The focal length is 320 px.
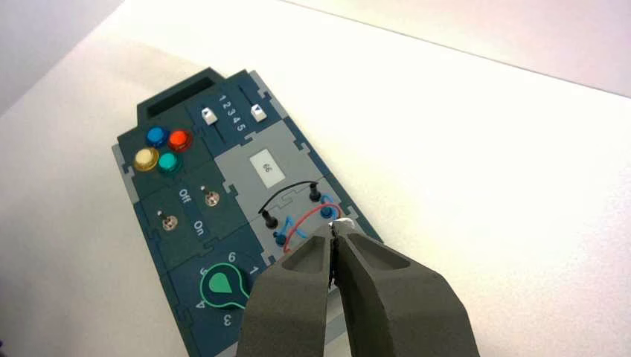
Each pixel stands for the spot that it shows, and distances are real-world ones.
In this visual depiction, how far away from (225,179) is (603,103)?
552mm

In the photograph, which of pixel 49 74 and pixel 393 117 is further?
pixel 49 74

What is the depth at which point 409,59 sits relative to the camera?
0.541 m

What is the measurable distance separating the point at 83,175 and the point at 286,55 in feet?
1.295

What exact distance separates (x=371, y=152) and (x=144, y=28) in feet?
1.798

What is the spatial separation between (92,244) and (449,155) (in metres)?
0.529

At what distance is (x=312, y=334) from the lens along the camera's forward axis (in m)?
0.069

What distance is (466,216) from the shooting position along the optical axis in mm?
414

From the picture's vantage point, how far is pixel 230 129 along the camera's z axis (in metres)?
0.407

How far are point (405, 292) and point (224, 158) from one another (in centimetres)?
34.3

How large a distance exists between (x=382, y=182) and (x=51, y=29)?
0.691 m

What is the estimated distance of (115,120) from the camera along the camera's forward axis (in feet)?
1.806

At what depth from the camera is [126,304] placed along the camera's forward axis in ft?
1.347

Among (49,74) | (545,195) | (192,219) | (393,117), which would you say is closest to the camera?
(192,219)

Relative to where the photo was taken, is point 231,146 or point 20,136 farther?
point 20,136

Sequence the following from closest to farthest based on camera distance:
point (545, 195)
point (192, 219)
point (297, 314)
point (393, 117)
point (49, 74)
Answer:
point (297, 314) < point (192, 219) < point (545, 195) < point (393, 117) < point (49, 74)

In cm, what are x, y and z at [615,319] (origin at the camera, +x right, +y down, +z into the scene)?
(33.0, 15.7, 34.6)

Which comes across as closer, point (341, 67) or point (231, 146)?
point (231, 146)

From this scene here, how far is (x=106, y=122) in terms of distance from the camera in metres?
0.552

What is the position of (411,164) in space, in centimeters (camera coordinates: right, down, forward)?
(14.0, -1.7, 45.4)

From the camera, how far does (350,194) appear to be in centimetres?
44.4

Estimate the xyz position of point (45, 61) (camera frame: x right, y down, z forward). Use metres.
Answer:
(-0.528, -0.228, 0.618)

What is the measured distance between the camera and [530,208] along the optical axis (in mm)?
408
